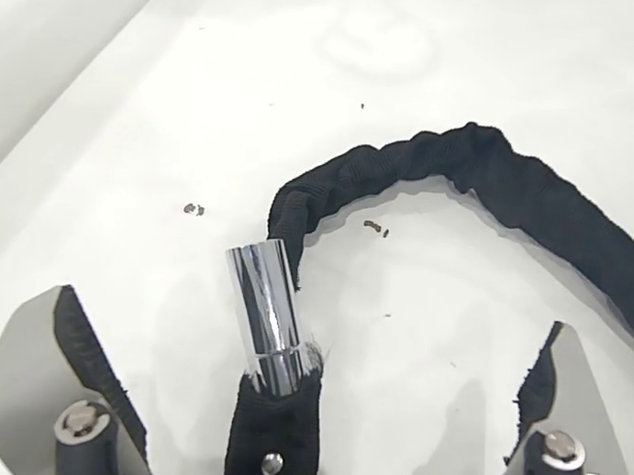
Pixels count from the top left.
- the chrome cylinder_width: 1.8 centimeters
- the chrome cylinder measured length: 4.8 centimeters
